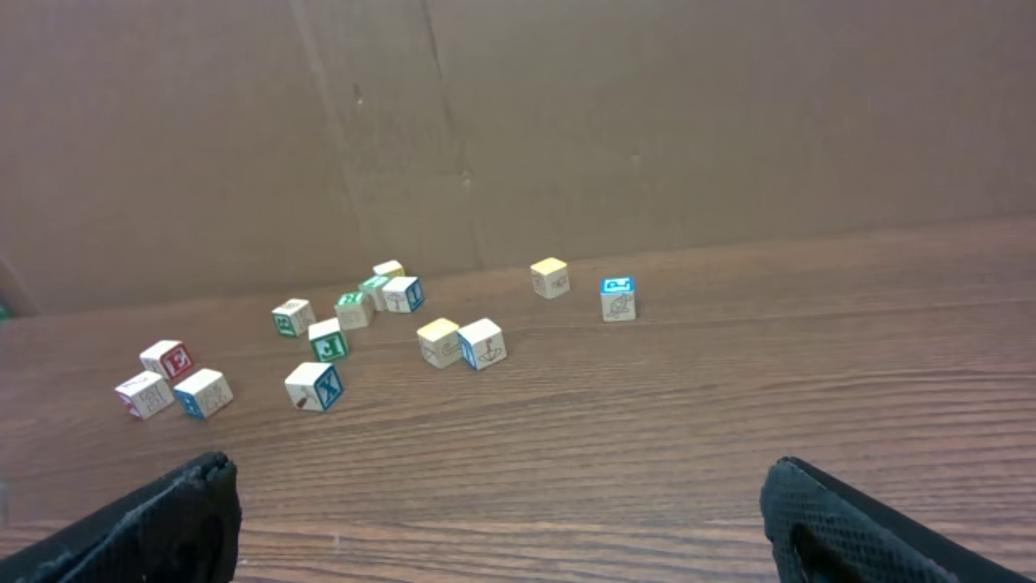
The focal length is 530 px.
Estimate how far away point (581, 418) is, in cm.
37.9
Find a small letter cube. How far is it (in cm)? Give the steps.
Position in the image: (437, 337)
Edges: (431, 323), (451, 363)
Apparent size = sqrt((451 - 431)**2 + (363 - 323)**2) = 45 px
Actual size ~ 4.1 cm
Depth = focal length * actual size / apparent size = 530 * 4.1 / 45 = 48.3 cm
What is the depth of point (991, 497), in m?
0.27
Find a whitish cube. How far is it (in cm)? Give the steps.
Position in the image: (146, 394)
Edges: (134, 376), (156, 411)
Apparent size = sqrt((156 - 134)**2 + (411 - 376)**2) = 41 px
Actual size ~ 4.0 cm
Depth = focal length * actual size / apparent size = 530 * 4.0 / 41 = 51.7 cm
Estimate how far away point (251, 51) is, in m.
0.59
